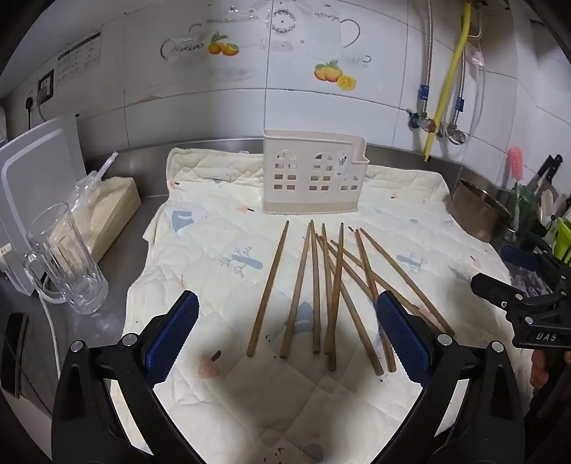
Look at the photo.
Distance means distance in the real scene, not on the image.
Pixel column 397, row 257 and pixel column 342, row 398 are twenty-four centimetres apart.
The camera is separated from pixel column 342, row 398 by sixteen centimetres.
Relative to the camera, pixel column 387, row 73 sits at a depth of thirty-eight centimetres.
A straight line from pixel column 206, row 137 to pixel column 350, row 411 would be fifty-two centimetres long.
